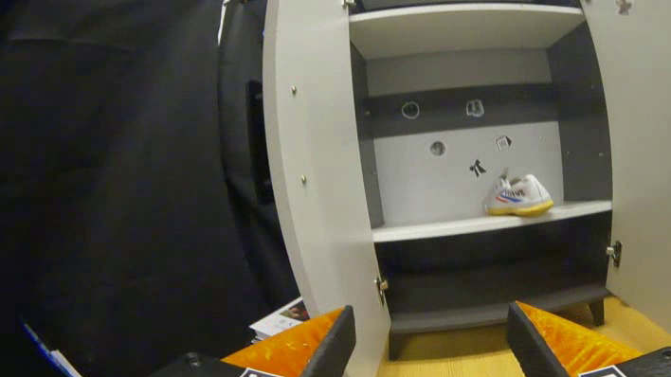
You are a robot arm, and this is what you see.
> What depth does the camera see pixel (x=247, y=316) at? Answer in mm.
996 mm
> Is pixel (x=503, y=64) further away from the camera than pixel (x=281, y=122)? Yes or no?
yes
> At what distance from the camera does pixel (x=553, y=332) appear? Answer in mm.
90 mm
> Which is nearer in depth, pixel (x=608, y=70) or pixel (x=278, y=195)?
pixel (x=278, y=195)
